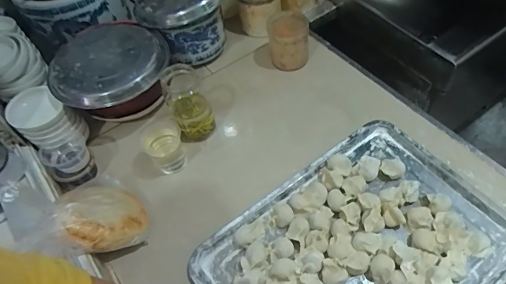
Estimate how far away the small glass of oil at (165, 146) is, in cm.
65.1
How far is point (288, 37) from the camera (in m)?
0.746
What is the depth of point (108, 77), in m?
0.631
